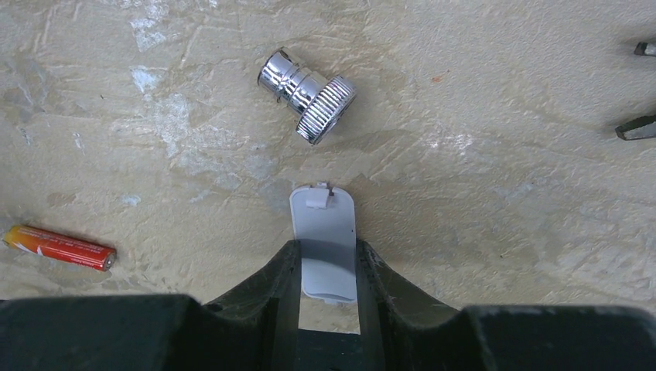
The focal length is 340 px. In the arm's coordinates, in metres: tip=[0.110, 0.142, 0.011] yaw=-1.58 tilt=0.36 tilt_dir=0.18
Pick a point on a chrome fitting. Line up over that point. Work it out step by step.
Chrome fitting: pixel (317, 98)
Going straight down, the gripper lands at: (329, 249)
Gap right in the picture ≈ -0.002 m
Gap up in the picture ≈ 0.069 m
Picture right, in the arm's axes = (cos(yaw), sin(yaw)) = (cos(-1.58), sin(-1.58)) = (-0.009, -1.000)
Picture up, in the arm's axes = (-sin(yaw), cos(yaw)) = (1.000, -0.009)
Move = gap right × picture right + gap up × picture up = -0.002 × (-0.009, -1.000) + 0.069 × (1.000, -0.009) = (0.069, 0.001) m
New position = tip + move = (0.110, 0.142) + (0.069, 0.001) = (0.179, 0.143) m
Length of the move = √(0.069² + 0.001²) = 0.069 m
Lined up already (within 0.02 m)? 0.069 ≥ 0.02, so no
